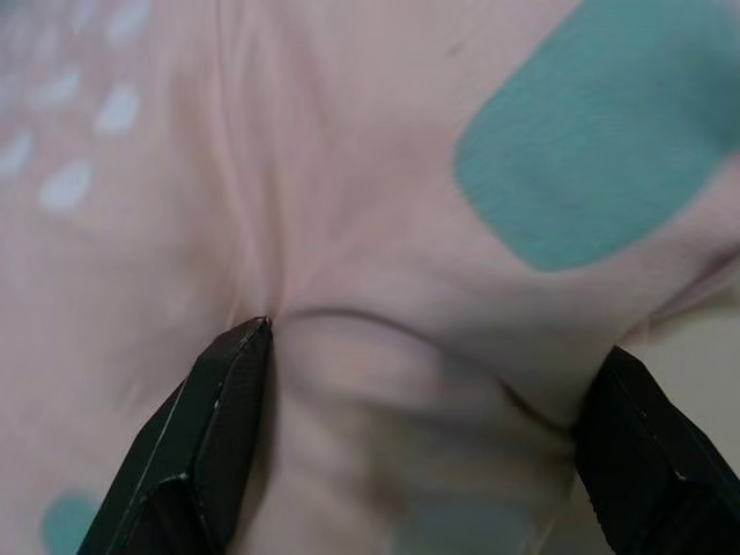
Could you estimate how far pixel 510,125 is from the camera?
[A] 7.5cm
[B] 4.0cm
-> A
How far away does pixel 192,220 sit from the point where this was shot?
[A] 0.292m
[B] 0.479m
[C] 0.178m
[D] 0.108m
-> D
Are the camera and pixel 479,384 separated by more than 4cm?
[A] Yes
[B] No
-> A
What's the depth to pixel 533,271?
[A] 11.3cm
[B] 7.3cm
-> B
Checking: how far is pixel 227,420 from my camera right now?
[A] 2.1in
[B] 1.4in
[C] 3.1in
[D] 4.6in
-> C
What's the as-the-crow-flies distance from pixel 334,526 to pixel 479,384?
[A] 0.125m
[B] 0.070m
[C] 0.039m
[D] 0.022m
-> C
